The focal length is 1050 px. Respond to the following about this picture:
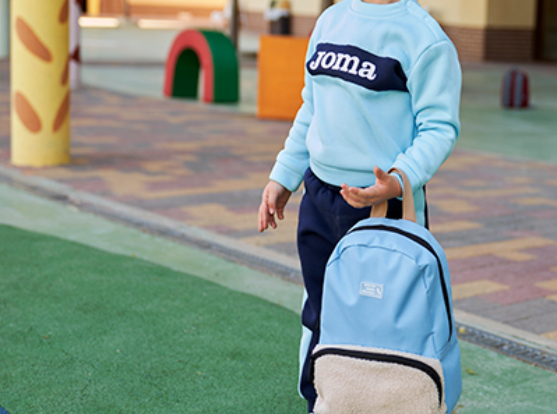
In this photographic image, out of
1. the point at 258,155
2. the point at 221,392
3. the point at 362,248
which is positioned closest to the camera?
the point at 362,248

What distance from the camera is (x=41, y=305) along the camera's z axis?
430cm

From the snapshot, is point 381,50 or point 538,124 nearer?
point 381,50

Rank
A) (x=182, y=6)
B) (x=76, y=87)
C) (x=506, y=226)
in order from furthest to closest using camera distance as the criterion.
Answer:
(x=182, y=6)
(x=76, y=87)
(x=506, y=226)

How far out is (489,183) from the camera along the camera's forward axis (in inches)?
286

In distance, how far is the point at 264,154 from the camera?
8.32 metres

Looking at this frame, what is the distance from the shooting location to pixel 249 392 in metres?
3.40

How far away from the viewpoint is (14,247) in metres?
5.25

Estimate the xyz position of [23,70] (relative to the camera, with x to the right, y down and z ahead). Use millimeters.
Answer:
(-1769, -952, 7413)

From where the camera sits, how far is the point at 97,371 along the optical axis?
3.57 m

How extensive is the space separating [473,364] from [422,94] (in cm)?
159

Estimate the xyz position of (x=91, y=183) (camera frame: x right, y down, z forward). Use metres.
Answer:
(-1.22, -0.16, 6.95)

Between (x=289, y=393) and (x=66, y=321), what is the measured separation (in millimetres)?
1107

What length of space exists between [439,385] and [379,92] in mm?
701

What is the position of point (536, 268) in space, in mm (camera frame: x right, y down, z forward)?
(1249, 298, 5031)

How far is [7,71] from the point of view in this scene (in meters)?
15.5

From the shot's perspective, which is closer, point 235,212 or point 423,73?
point 423,73

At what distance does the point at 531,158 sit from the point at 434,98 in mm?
6191

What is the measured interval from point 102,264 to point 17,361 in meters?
1.34

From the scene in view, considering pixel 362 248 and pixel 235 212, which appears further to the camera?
pixel 235 212

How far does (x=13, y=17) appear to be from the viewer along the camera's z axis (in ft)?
24.3

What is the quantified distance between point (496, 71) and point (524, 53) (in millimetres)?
2883

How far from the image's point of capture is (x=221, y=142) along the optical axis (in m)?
8.88
